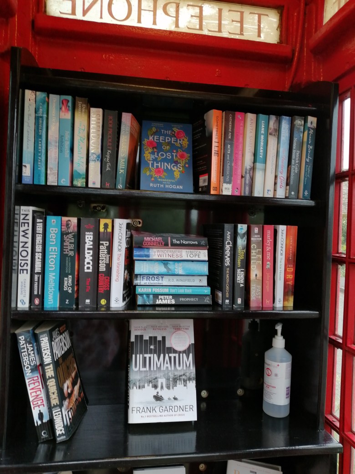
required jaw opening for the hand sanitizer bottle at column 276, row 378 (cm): 5
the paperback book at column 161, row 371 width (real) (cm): 13
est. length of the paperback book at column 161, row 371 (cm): 20
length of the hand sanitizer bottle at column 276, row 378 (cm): 18
